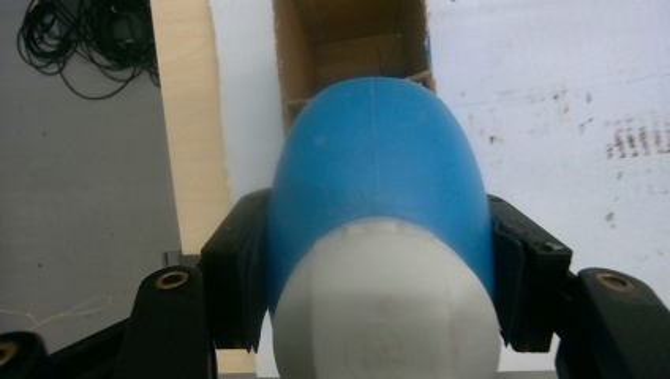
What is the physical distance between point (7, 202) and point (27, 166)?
16.0 cm

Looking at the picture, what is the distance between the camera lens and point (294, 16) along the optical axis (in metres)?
0.281

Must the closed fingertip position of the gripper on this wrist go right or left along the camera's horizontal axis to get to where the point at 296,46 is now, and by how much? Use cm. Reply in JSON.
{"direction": "left", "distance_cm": 4.2}

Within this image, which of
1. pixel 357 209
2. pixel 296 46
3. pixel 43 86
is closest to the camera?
pixel 357 209

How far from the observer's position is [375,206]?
0.072m

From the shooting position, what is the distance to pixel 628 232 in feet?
1.156

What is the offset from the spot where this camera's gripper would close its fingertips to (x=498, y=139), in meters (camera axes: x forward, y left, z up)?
(0.252, -0.165, 0.061)

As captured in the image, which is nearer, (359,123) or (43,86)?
(359,123)

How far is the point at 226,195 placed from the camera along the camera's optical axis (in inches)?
16.96

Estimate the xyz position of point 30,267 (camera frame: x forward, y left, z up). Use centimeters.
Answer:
(124.9, 111.8, -28.6)

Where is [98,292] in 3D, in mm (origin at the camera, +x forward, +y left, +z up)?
(1209, 841, -367)

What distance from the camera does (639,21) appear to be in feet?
1.118

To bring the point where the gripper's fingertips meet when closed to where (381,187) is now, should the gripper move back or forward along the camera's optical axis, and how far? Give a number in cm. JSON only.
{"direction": "back", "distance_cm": 3.9}

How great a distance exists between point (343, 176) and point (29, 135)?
1606 mm

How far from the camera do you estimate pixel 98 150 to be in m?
1.187

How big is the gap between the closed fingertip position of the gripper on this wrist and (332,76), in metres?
0.299

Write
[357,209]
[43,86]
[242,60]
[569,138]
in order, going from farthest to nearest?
[43,86]
[242,60]
[569,138]
[357,209]

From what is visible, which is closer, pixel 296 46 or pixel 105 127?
pixel 296 46

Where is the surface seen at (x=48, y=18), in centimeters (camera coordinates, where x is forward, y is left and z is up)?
(118.2, 99.5, 59.6)

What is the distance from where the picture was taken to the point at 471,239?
0.079 m

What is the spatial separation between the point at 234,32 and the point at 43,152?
4.049 ft

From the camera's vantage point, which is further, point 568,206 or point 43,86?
point 43,86

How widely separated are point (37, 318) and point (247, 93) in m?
1.430

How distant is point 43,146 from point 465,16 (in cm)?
146.4

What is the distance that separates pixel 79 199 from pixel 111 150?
21.8 centimetres

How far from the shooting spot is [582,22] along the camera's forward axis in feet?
1.142

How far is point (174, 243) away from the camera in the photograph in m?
1.154
